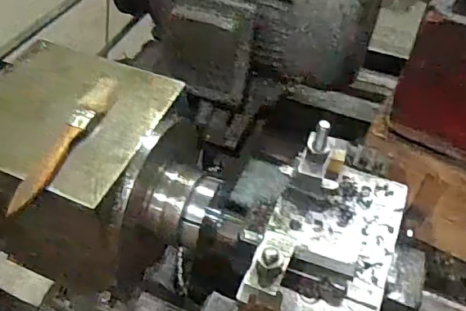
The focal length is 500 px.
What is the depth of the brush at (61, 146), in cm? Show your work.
Edges: (114, 80), (5, 215)
Real size across the line of sight ~ 14.3 cm
Apparent size = sqrt((114 - 5)**2 + (215 - 80)**2) = 174 px
Depth = focal length * real size / apparent size = 500 * 14.3 / 174 = 41.1 cm
